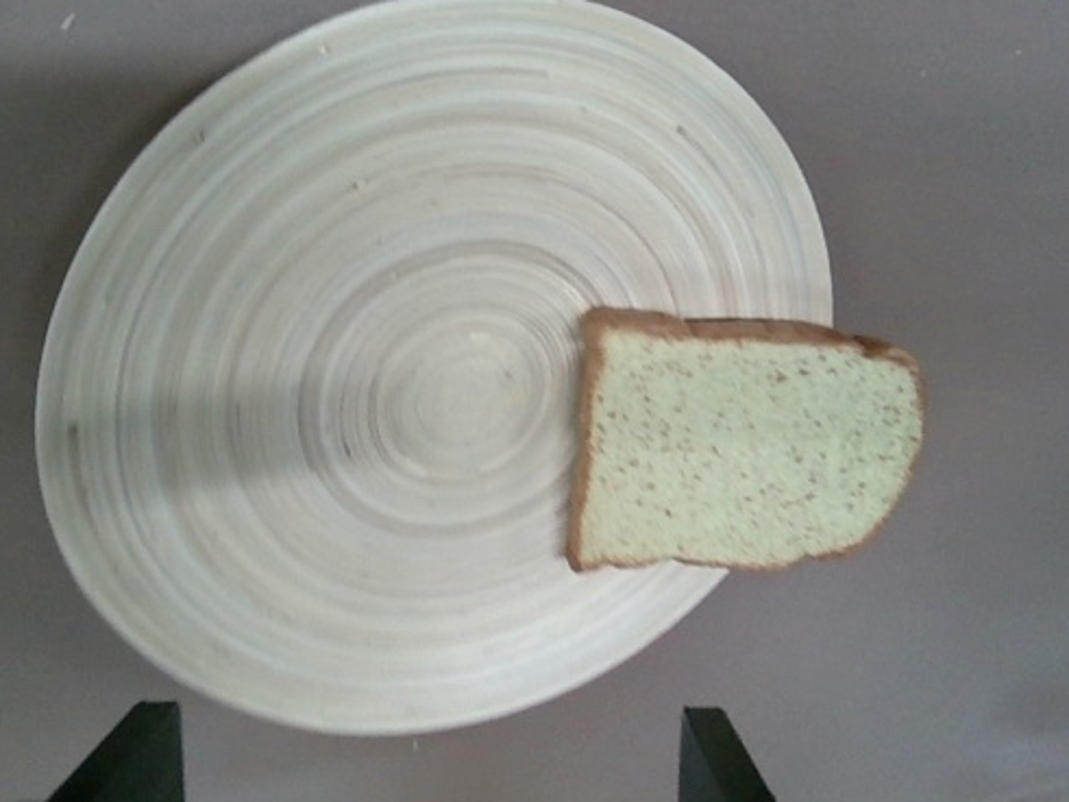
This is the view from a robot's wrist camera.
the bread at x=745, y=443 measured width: 140 millimetres
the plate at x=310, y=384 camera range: 311 millimetres
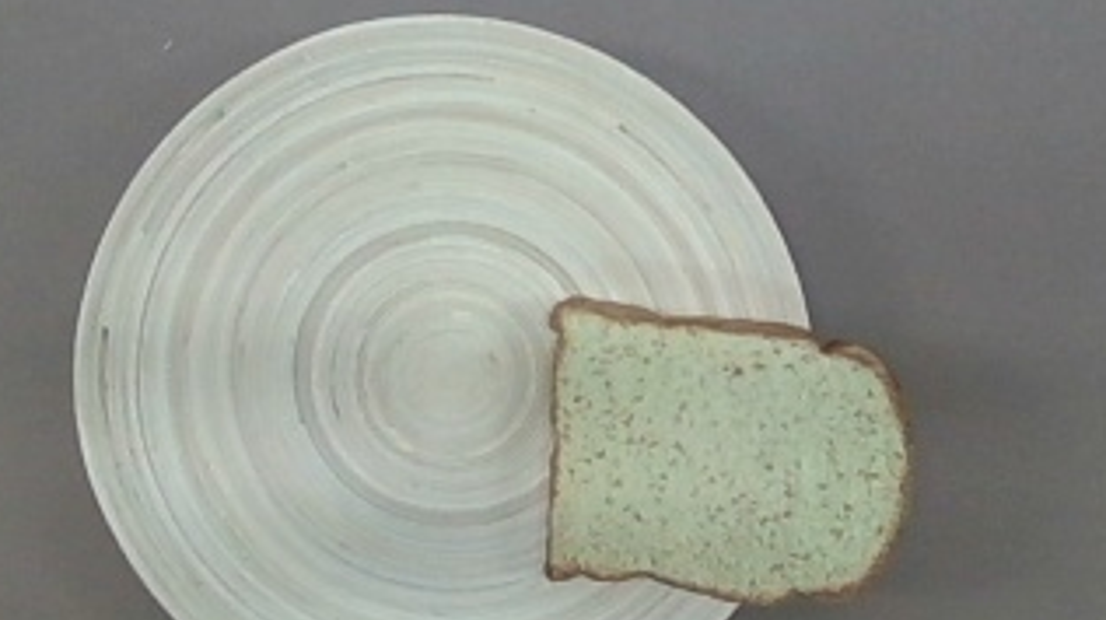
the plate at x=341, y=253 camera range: 565 millimetres
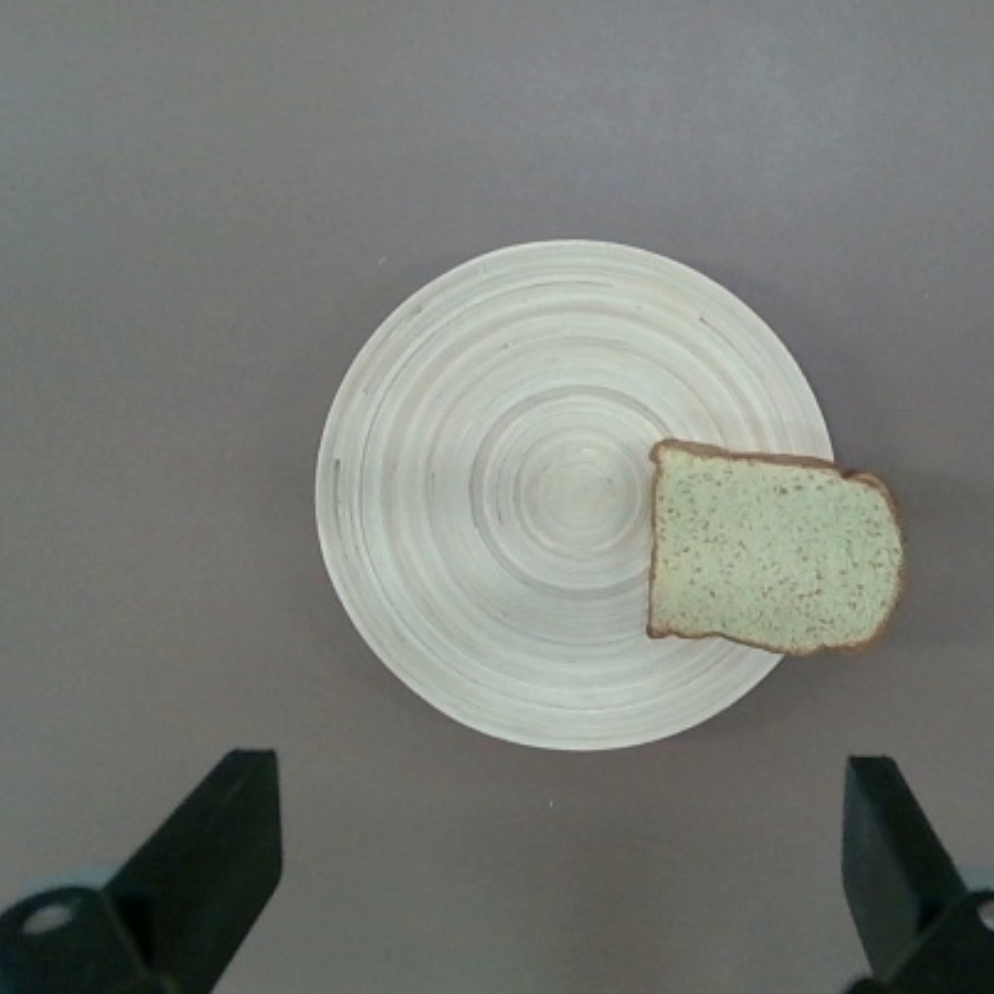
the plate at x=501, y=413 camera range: 566 millimetres
